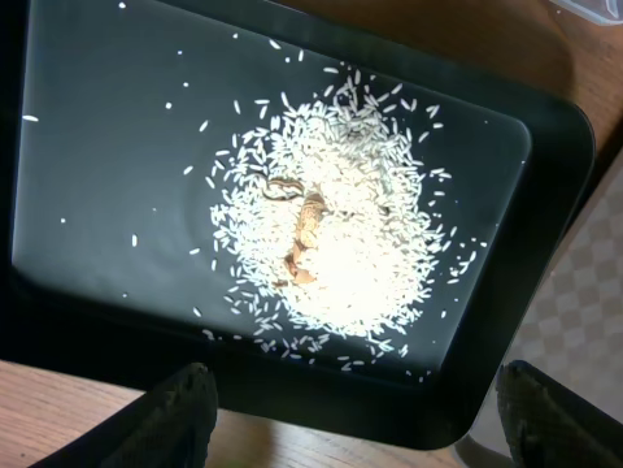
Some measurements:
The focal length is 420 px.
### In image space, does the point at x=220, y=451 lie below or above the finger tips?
below

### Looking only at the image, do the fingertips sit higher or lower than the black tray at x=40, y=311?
lower

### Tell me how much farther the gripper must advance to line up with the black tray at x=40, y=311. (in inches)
4.6 inches

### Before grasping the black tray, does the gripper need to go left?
yes

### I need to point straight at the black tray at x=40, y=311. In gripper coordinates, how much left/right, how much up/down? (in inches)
left 6.7 inches, down 2.6 inches

